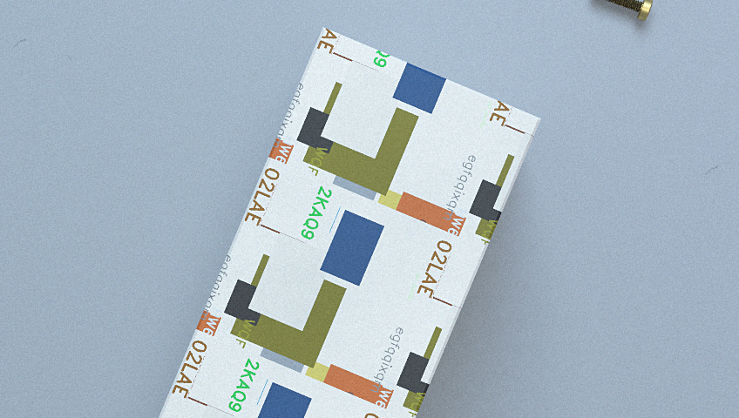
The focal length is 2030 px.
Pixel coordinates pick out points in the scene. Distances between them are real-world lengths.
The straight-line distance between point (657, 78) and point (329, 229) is one hundred thirty-nine millimetres.
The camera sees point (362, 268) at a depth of five hundred seventy-five millimetres.
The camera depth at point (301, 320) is five hundred seventy-five millimetres.
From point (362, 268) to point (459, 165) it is forty millimetres.
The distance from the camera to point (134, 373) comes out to six hundred fifty-two millimetres.
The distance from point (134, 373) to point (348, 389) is one hundred four millimetres.
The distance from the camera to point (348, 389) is five hundred seventy-five millimetres.
